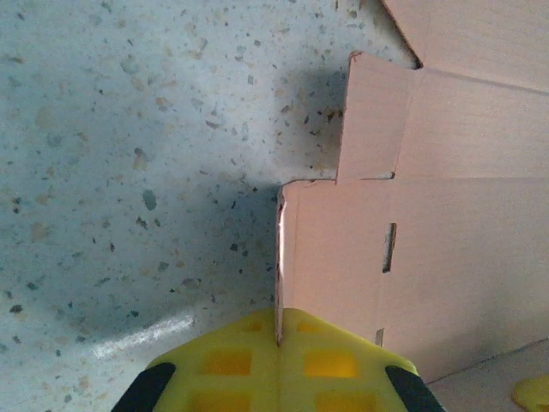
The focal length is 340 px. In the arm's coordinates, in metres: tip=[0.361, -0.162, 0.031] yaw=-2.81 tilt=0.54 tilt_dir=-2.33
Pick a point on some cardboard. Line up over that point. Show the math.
Cardboard: pixel (449, 291)
Spot straight below the gripper: (250, 296)
Error right in the image: about 0.097 m
Error up in the image: about -0.020 m
Image right, in the arm's axes = (cos(yaw), sin(yaw)) = (cos(-2.81), sin(-2.81)) = (-0.946, -0.326)
Image up, in the arm's axes = (-sin(yaw), cos(yaw)) = (0.326, -0.946)
Move = error right * image right + error up * image up = 0.097 * (-0.946, -0.326) + (-0.020) * (0.326, -0.946) = (-0.098, -0.013) m
New position = tip + move = (0.361, -0.162) + (-0.098, -0.013) = (0.263, -0.175) m
Length of the move = sqrt((-0.098)^2 + (-0.013)^2) = 0.099 m
Lined up before the move (within 0.02 m)? 0.099 >= 0.02, so no
